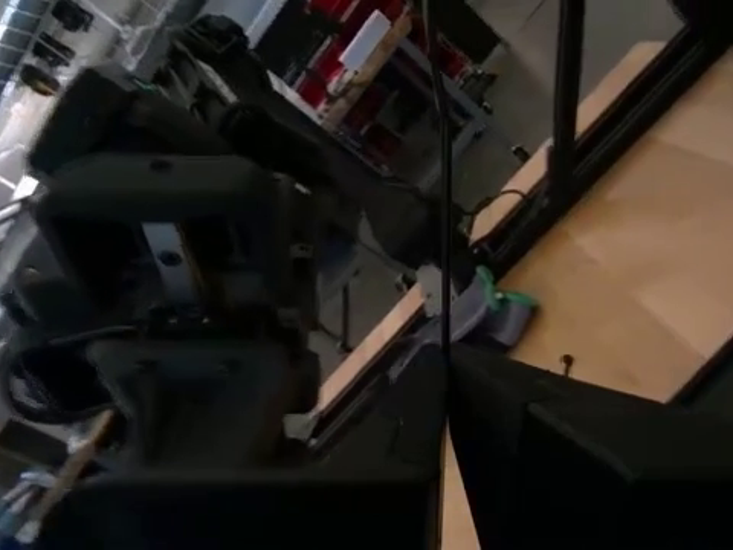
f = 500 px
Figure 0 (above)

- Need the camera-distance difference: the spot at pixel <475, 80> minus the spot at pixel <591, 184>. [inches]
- Roughly 125.0 in
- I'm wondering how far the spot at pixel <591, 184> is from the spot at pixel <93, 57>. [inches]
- Roughly 179.6 in
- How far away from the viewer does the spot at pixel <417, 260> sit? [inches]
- Roughly 22.1 in
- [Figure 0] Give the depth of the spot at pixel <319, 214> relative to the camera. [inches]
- Roughly 10.4 in
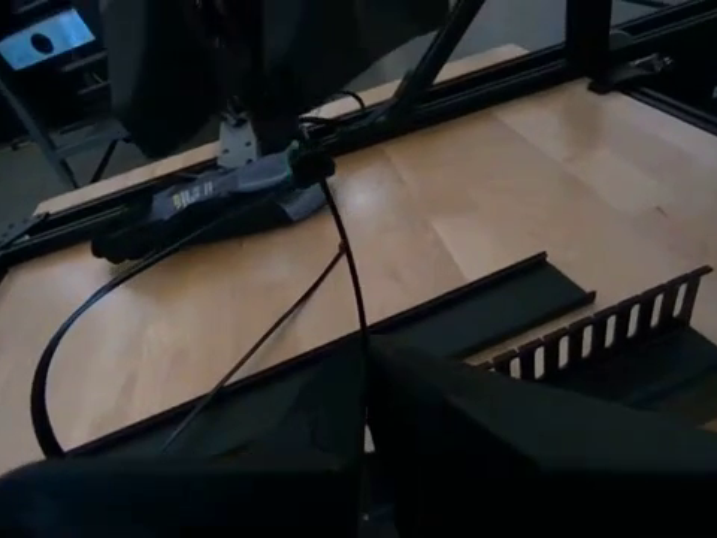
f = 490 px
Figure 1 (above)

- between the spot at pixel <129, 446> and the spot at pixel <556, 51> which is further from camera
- The spot at pixel <556, 51>
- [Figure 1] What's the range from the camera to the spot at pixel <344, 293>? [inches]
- Roughly 14.8 in
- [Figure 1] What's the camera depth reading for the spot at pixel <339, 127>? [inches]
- Roughly 22.3 in
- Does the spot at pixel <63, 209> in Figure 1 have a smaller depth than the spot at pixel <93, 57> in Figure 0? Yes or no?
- Yes
